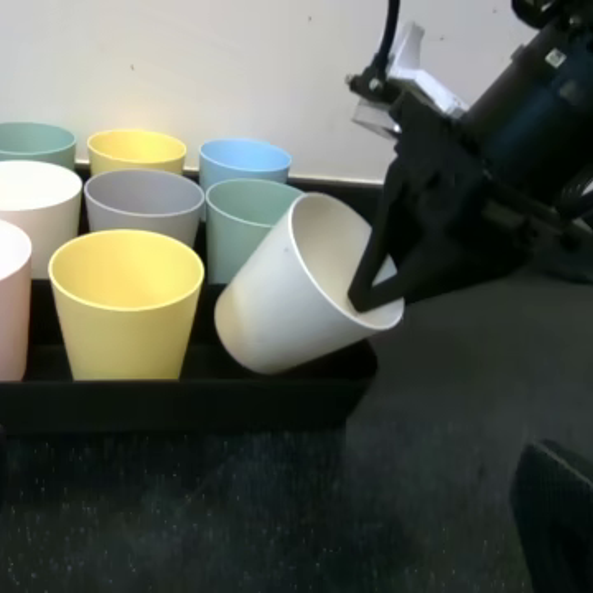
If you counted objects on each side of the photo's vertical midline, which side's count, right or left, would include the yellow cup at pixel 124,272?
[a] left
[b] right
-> a
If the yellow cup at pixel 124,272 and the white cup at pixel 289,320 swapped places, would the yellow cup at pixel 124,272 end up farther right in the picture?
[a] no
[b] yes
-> b
